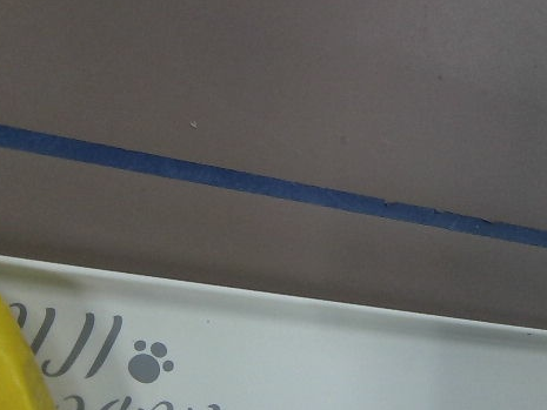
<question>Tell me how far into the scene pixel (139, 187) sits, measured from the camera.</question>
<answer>Approx. 0.263 metres</answer>
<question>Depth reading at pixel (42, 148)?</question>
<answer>Approx. 0.255 metres</answer>
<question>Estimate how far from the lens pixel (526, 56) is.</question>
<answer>Approx. 0.327 metres</answer>
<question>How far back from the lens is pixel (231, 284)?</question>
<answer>Approx. 0.267 metres</answer>
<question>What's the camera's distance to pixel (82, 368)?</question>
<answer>Approx. 0.245 metres</answer>
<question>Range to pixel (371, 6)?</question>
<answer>Approx. 0.305 metres</answer>
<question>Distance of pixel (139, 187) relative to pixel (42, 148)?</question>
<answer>Approx. 0.045 metres</answer>
